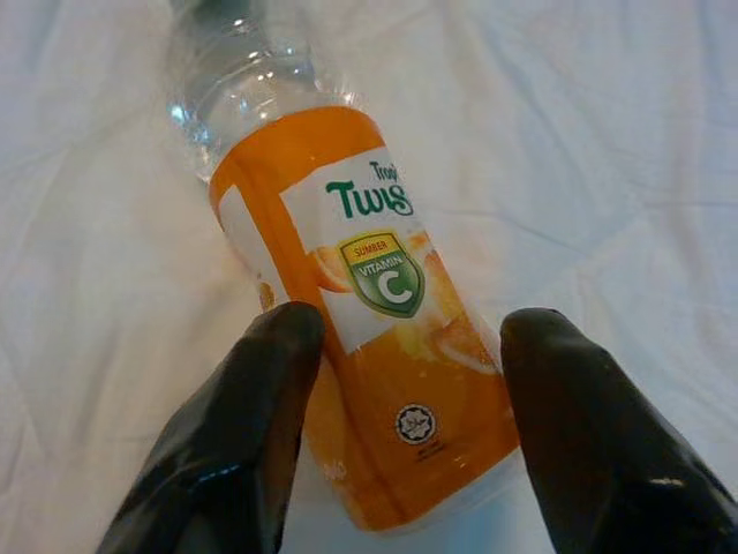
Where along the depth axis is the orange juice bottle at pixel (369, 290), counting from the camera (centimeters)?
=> 11.6 cm
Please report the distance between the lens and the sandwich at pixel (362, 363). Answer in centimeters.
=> Sandwich not visible
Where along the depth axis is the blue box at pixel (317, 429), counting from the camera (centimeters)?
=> Not in frame
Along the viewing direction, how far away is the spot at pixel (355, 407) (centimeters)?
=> 10.8 cm
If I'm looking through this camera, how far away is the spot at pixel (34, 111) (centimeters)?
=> 18.9 cm
